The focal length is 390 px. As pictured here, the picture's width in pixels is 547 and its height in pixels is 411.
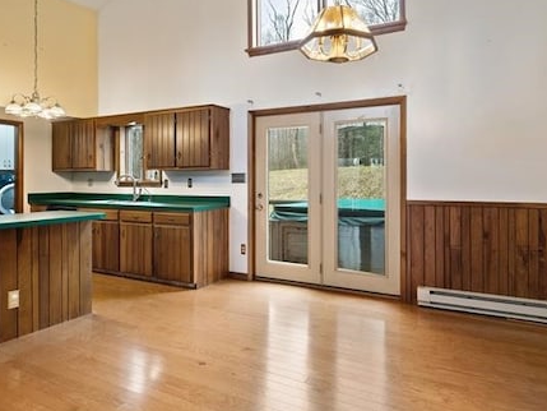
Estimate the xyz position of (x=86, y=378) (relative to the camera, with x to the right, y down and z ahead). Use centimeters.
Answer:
(-109, 102, 250)

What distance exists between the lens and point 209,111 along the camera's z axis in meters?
4.68

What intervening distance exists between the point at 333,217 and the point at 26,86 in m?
4.48

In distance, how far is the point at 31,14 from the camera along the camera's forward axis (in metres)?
5.45

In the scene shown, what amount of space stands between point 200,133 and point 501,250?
11.3 feet

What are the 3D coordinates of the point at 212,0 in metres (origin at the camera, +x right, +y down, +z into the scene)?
(-0.76, -2.58, 4.92)

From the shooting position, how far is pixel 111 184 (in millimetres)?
6091

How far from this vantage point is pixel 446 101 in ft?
11.4

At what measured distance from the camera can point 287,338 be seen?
300cm

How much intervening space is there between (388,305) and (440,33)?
2.61m

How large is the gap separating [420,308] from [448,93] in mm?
2016

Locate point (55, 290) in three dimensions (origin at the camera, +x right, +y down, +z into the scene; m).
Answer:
(-1.77, 0.69, 3.46)

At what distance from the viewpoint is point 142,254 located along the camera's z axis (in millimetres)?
4872

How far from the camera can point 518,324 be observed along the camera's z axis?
3142mm

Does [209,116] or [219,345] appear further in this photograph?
[209,116]

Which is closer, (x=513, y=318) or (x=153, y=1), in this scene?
(x=513, y=318)

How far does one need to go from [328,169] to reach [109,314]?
2.50m

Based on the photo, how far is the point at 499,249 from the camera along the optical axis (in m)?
3.32

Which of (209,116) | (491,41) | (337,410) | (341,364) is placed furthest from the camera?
(209,116)

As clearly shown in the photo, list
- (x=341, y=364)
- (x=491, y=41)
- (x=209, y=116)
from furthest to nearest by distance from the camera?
(x=209, y=116), (x=491, y=41), (x=341, y=364)

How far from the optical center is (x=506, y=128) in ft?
10.6

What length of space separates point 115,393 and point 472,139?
330 cm

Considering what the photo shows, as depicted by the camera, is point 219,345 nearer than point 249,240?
Yes
